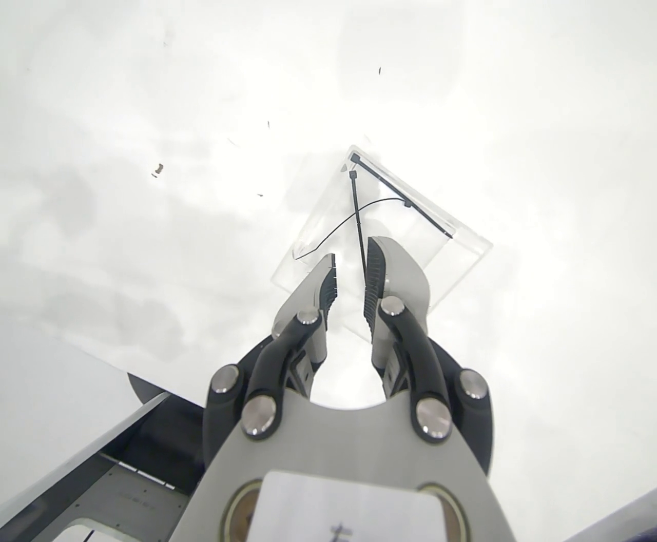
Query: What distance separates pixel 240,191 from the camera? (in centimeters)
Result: Roughly 16.8 centimeters.
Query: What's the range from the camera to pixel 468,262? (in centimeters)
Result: Roughly 16.9 centimeters.
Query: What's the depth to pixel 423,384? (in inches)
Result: Roughly 2.4 inches.
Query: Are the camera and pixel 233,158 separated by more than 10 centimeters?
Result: Yes.
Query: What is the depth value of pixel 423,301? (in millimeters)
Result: Roughly 84 millimeters.
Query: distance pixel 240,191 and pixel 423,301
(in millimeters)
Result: Roughly 150 millimeters.
